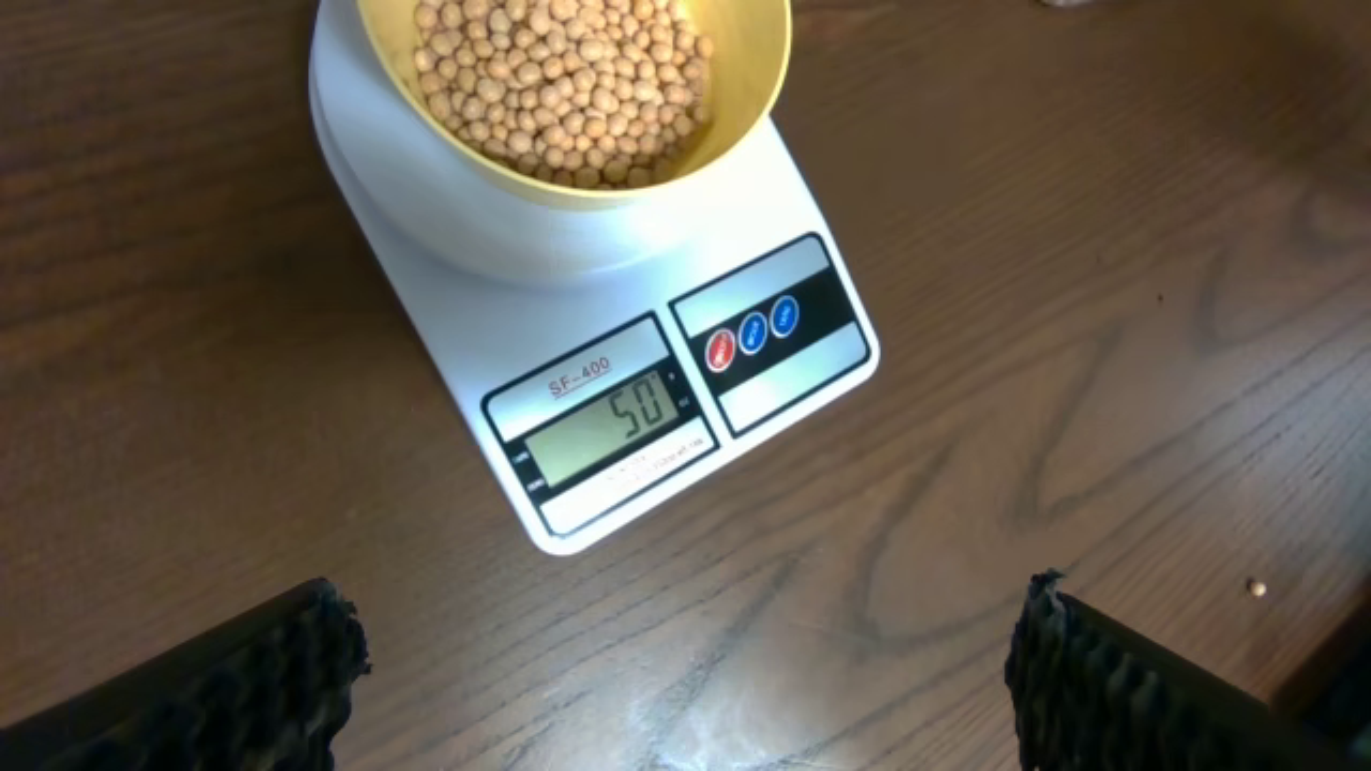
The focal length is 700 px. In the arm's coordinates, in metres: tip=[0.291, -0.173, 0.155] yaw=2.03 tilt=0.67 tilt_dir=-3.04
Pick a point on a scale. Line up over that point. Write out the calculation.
Scale: pixel (635, 360)
Where the gripper would land: (571, 554)
Offset right in the picture ≈ 0.019 m
Offset up in the picture ≈ 0.066 m
Picture right, in the arm's axes = (cos(yaw), sin(yaw)) = (cos(2.03), sin(2.03)) = (-0.443, 0.896)
Picture up, in the arm's axes = (-sin(yaw), cos(yaw)) = (-0.896, -0.443)
Move = offset right · picture right + offset up · picture up = 0.019 · (-0.443, 0.896) + 0.066 · (-0.896, -0.443) = (-0.068, -0.012) m
Goal = tip + move = (0.291, -0.173) + (-0.068, -0.012) = (0.223, -0.185) m
Length of the move = √((-0.068)² + (-0.012)²) = 0.069 m
Already lined up (within 0.02 m)? 0.069 ≥ 0.02, so no
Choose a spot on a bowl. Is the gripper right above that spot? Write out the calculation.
Bowl: pixel (740, 61)
Where the gripper would land: (571, 554)
Offset right in the picture ≈ 0.042 m
Offset up in the picture ≈ 0.157 m
Picture right, in the arm's axes = (cos(yaw), sin(yaw)) = (cos(2.03), sin(2.03)) = (-0.443, 0.896)
Picture up, in the arm's axes = (-sin(yaw), cos(yaw)) = (-0.896, -0.443)
Move = offset right · picture right + offset up · picture up = 0.042 · (-0.443, 0.896) + 0.157 · (-0.896, -0.443) = (-0.159, -0.032) m
Goal = tip + move = (0.291, -0.173) + (-0.159, -0.032) = (0.132, -0.205) m
Length of the move = √((-0.159)² + (-0.032)²) = 0.162 m
Lined up (within 0.02 m)? 0.162 ≥ 0.02, so no
